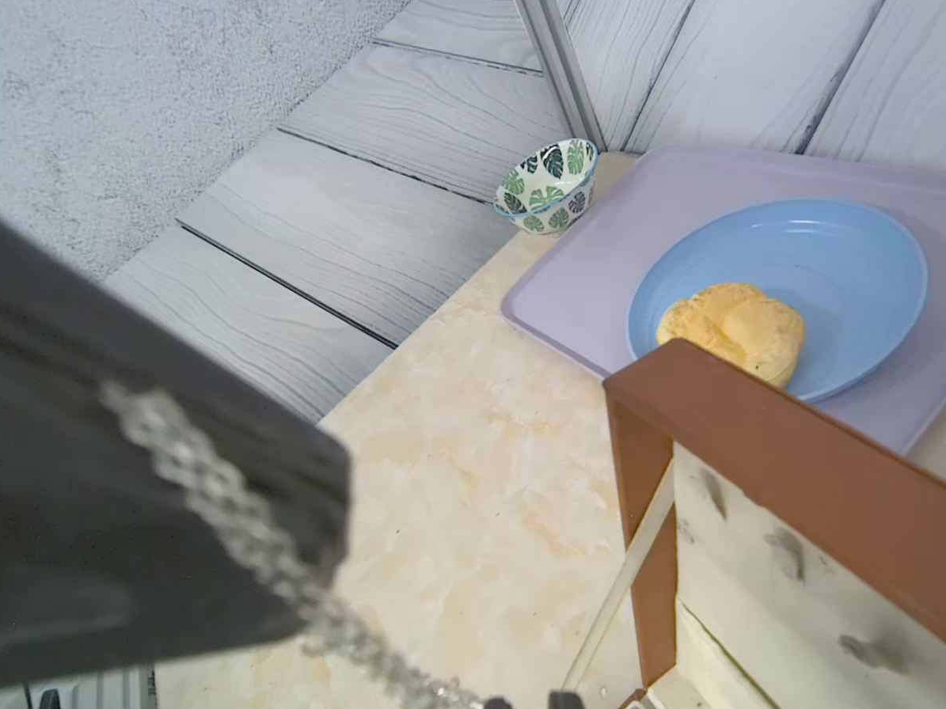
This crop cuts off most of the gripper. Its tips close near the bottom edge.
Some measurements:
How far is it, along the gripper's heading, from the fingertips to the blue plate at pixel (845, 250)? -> That'd be 33.1 cm.
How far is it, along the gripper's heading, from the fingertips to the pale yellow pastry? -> That'd be 28.0 cm.
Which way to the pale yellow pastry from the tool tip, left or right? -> It's right for the pale yellow pastry.
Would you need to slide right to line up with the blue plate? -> yep
